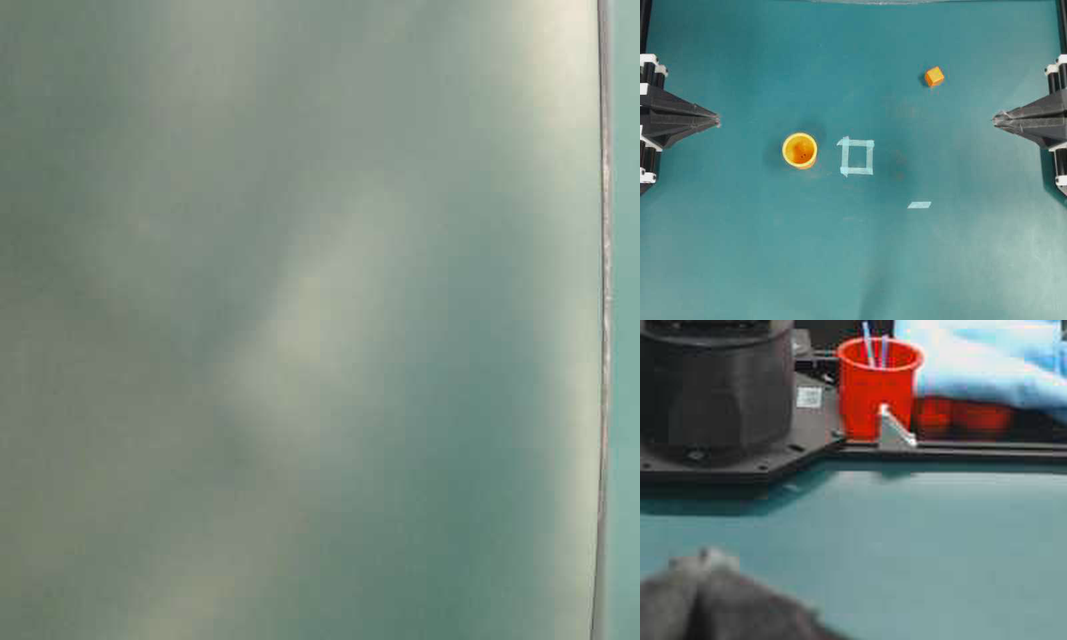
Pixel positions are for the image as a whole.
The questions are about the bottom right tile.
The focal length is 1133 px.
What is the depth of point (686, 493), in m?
0.746
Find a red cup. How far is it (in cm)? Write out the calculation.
Position in the image: (875, 386)
Opposite edges: (838, 389), (912, 389)
Size in pixels = 912 - 838 = 74 px
True size ≈ 5.3 cm
Distance = focal length · true size / size in pixels = 1133 · 5.3 / 74 = 81.1 cm
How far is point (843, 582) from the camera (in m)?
0.664
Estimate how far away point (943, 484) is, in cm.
77.1
